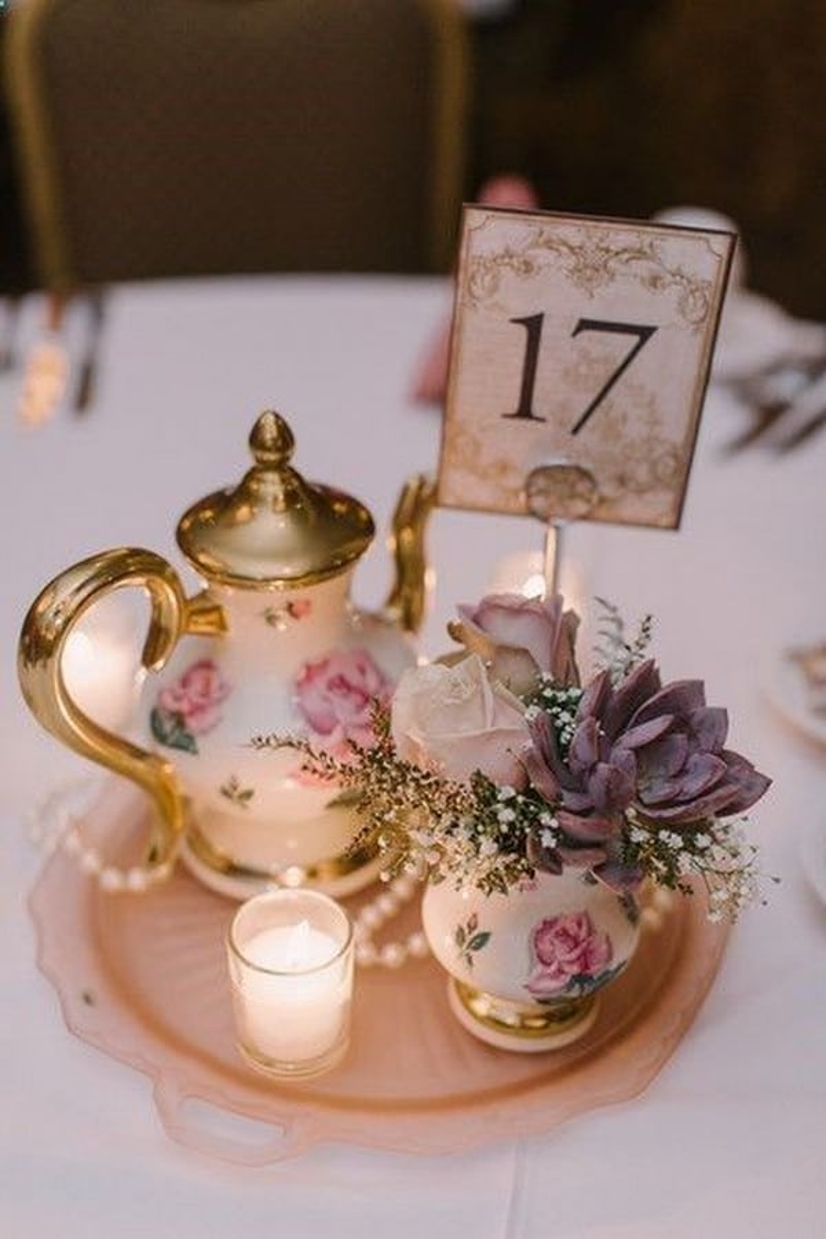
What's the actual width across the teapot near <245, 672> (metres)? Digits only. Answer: 0.199
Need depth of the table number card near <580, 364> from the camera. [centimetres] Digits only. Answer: 99.9
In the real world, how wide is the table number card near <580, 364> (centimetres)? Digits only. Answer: 11.5
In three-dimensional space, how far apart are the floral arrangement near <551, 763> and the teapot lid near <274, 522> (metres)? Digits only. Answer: 0.175
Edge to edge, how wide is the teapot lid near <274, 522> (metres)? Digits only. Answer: 0.081
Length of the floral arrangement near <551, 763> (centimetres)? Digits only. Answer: 19.3
